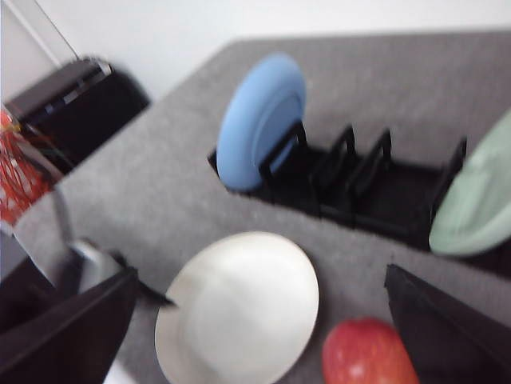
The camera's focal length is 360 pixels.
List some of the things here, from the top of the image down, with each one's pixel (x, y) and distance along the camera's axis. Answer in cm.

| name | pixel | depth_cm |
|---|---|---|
| blue plate | [271, 98] | 44.0 |
| black dish rack | [375, 191] | 47.4 |
| green plate | [473, 217] | 38.2 |
| white plate | [247, 303] | 43.6 |
| red apple | [369, 350] | 28.4 |

